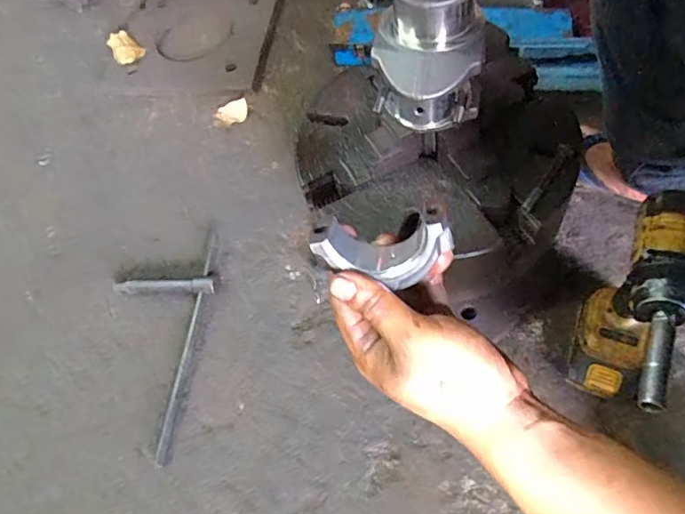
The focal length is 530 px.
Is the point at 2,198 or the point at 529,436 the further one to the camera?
the point at 2,198

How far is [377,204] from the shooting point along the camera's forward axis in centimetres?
51.9

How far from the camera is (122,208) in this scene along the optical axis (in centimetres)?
86.0

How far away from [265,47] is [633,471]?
0.947 meters

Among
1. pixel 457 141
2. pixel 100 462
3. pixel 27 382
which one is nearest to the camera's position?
pixel 457 141

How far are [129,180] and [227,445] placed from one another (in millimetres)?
469

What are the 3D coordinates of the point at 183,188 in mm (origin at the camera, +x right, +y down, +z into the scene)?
(-250, -109, 862)

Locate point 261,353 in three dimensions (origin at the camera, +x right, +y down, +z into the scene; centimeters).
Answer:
(-10.5, 12.7, 71.3)

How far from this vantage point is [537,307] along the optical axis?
67.7cm

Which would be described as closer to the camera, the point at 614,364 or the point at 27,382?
the point at 614,364

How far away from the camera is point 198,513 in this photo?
24.40 inches

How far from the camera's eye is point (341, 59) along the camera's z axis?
0.960 metres

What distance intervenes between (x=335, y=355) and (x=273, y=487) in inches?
6.73

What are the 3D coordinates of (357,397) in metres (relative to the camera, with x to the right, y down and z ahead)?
(0.021, 0.173, 0.655)

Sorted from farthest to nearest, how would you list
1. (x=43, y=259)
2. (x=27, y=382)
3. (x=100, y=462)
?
(x=43, y=259) > (x=27, y=382) > (x=100, y=462)

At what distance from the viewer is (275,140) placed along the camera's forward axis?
2.960 feet

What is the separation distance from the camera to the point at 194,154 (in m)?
0.894

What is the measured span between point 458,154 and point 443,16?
15.0 centimetres

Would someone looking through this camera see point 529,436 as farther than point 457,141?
No

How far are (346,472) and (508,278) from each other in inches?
12.64

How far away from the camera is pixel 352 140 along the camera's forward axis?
562 millimetres

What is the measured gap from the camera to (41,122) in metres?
0.969

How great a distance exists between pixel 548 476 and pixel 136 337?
621mm
